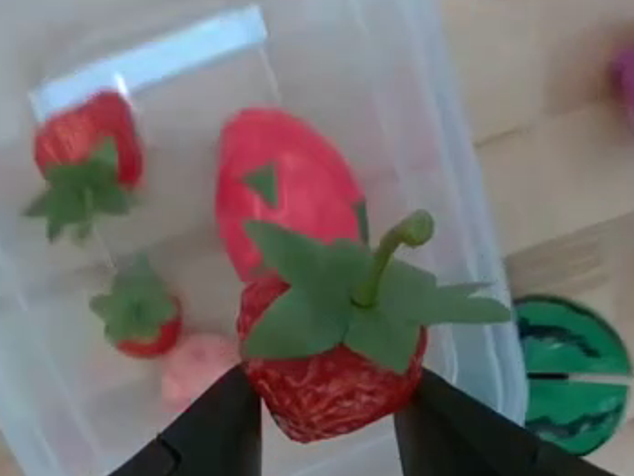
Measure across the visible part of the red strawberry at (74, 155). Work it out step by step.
Actual span ~ 3.1 cm
Edge pixels: (54, 117), (105, 214)
Span in the image = sqrt((105 - 54)**2 + (214 - 117)**2) = 110 px
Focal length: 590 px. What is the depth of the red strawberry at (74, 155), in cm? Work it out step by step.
Distance from the camera = focal length * actual span / span in the image = 590 * 3.1 / 110 = 16.6 cm
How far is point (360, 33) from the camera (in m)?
0.21
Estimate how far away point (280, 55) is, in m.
0.20
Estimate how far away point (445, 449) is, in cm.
8.1
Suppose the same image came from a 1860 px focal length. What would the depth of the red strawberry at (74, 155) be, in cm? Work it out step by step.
Distance from the camera = focal length * actual span / span in the image = 1860 * 3.1 / 110 = 52.4 cm
